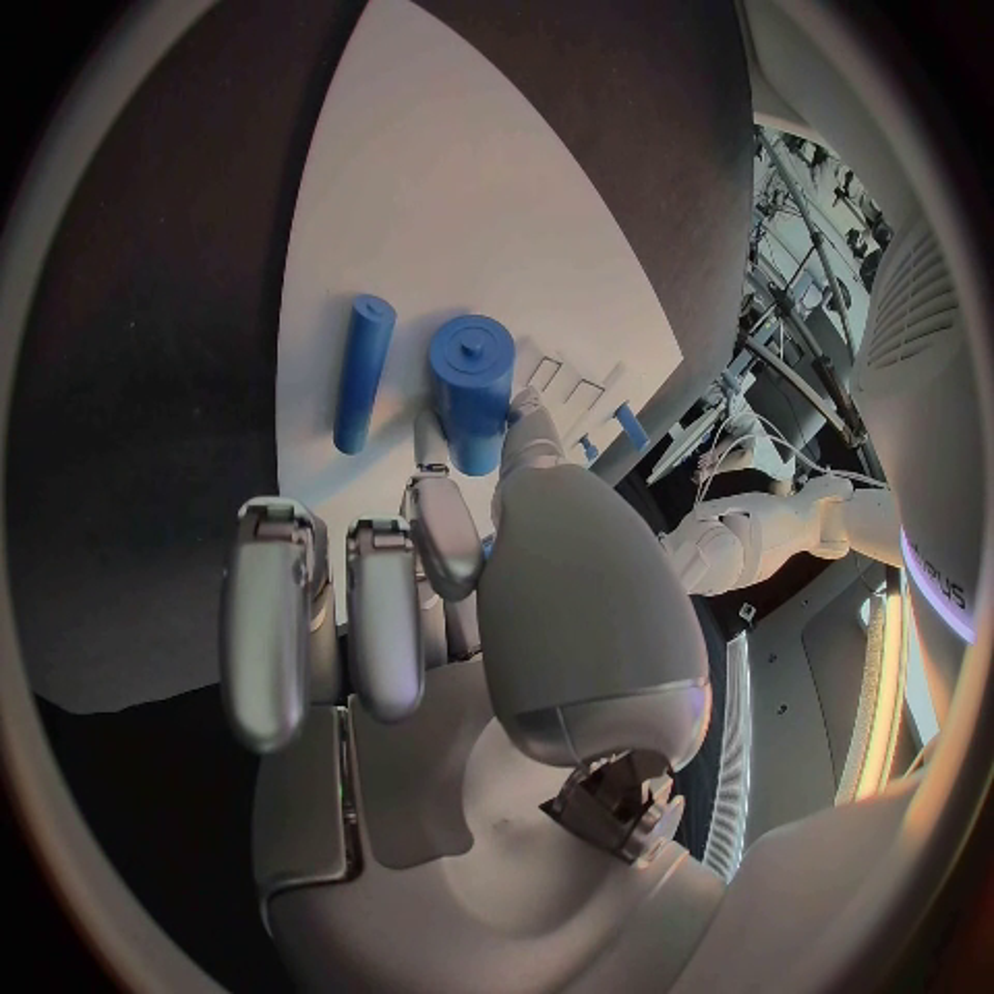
depth at the thinner blue rod at (363, 373) (millimeters) ... 82
the thinner blue rod at (363, 373) maximum length (millimeters) ... 48
depth to the short fat blue cylinder at (475, 388) (millimeters) ... 93
